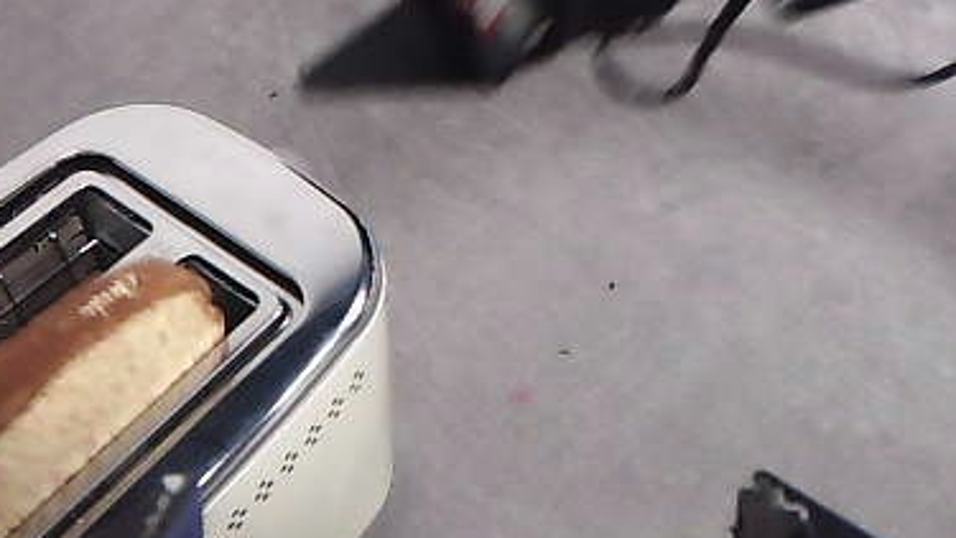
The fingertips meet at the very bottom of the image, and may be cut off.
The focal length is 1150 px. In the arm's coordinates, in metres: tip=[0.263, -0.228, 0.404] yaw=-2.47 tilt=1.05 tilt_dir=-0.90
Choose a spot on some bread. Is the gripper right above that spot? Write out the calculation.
Bread: at (62, 409)
Going straight down, the gripper lands: below the picture
Gap right in the picture ≈ -0.123 m
Gap up in the picture ≈ 0.128 m
Picture right, in the arm's axes = (cos(yaw), sin(yaw)) = (cos(-2.47), sin(-2.47)) = (-0.783, -0.622)
Picture up, in the arm's axes = (-sin(yaw), cos(yaw)) = (0.622, -0.783)
Move = gap right * picture right + gap up * picture up = -0.123 * (-0.783, -0.622) + 0.128 * (0.622, -0.783) = (0.176, -0.024) m
Target = tip + move = (0.263, -0.228) + (0.176, -0.024) = (0.439, -0.252) m
Length of the move = sqrt(0.176^2 + (-0.024)^2) = 0.178 m
Lined up (within 0.02 m)? 0.178 >= 0.02, so no
